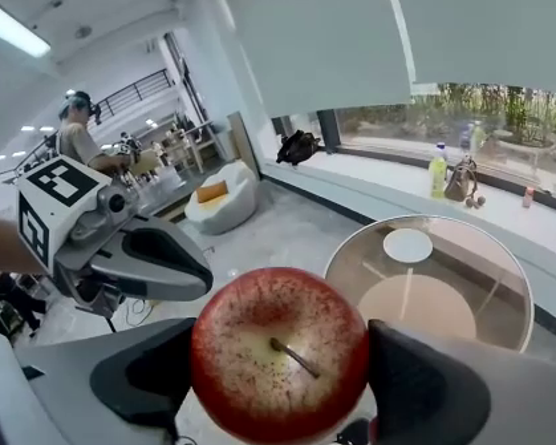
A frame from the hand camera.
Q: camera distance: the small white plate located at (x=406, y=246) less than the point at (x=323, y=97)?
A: Yes.
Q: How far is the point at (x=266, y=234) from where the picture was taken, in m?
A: The point at (x=266, y=234) sits about 1.896 m away.
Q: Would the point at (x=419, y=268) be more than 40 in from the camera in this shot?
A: No.
